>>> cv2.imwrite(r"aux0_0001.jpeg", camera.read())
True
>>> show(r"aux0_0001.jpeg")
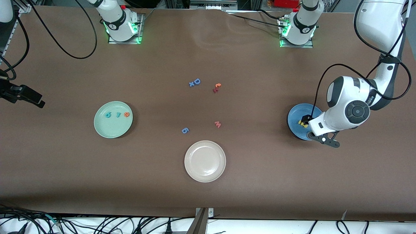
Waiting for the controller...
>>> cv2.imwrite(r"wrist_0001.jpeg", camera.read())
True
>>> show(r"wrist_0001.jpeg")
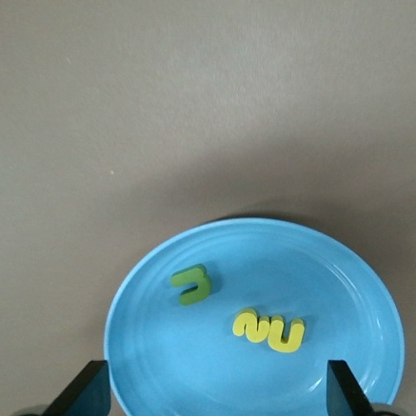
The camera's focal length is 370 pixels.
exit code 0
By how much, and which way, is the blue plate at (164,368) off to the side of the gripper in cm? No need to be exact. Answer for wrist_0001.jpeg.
5 centimetres left
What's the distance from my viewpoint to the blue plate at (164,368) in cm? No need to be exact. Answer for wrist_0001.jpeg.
26 centimetres
